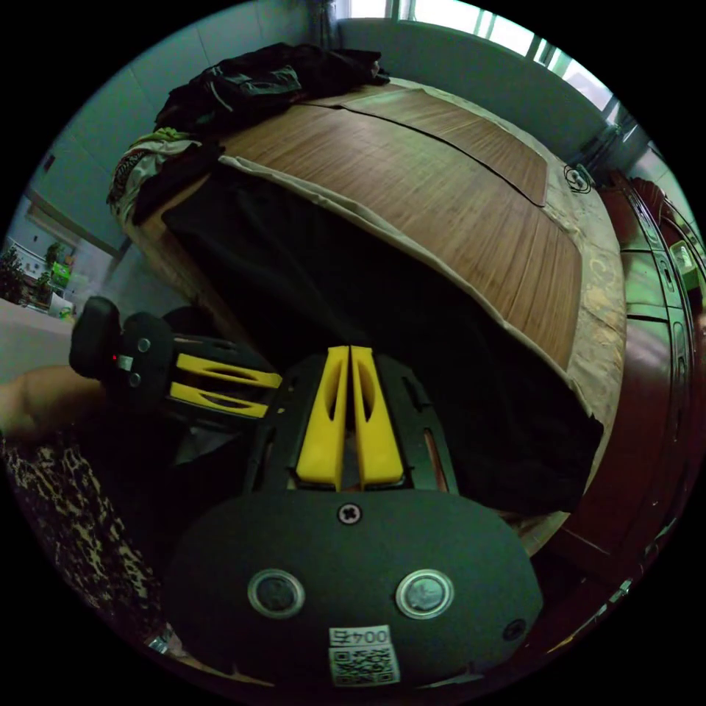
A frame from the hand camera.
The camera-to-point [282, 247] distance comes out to 27.4 centimeters.
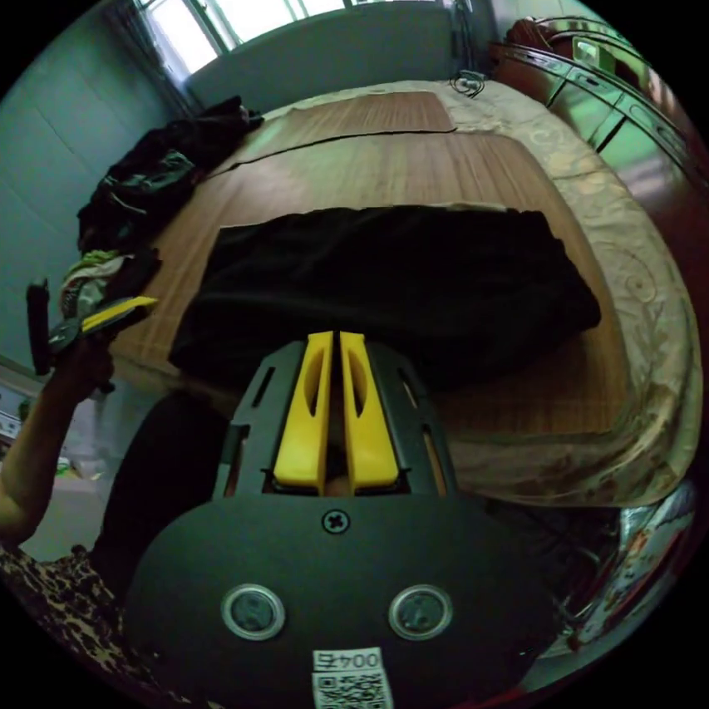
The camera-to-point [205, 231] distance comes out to 45.9 centimeters.
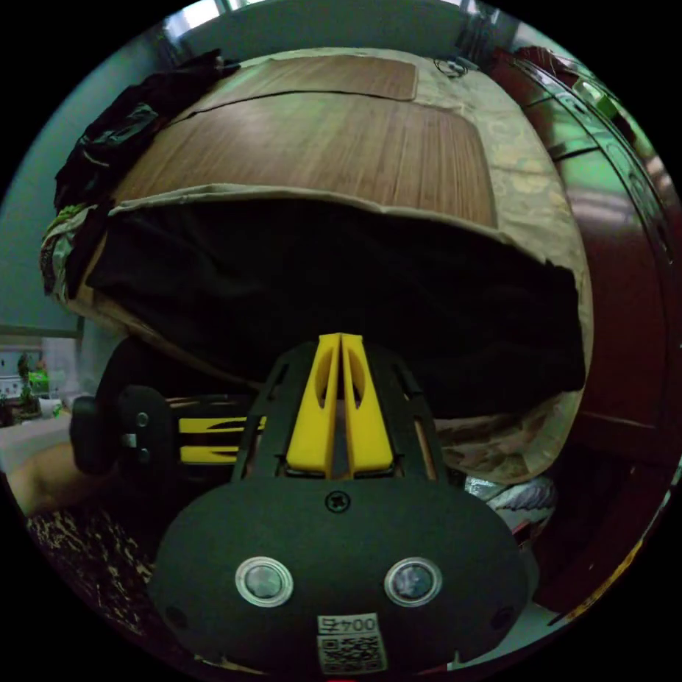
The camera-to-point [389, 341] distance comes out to 24.2 centimeters.
